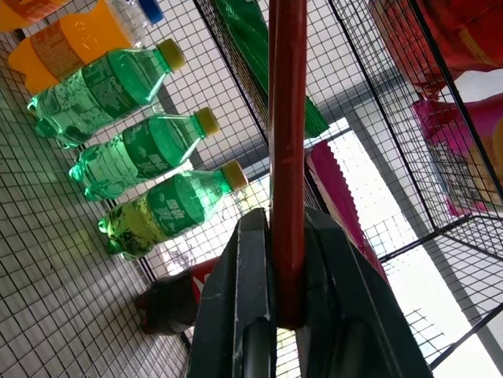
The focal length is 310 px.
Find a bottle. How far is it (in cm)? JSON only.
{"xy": [152, 147], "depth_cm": 29.6}
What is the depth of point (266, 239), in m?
0.078
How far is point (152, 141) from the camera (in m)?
0.296
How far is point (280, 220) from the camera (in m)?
0.067
